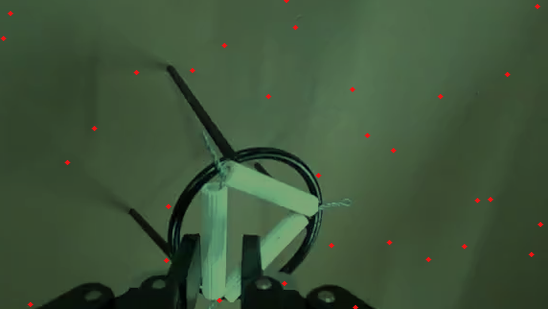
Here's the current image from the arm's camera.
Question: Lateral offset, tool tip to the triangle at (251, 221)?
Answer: 1.3 cm to the right

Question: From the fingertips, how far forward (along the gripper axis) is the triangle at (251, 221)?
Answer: approx. 17.8 cm

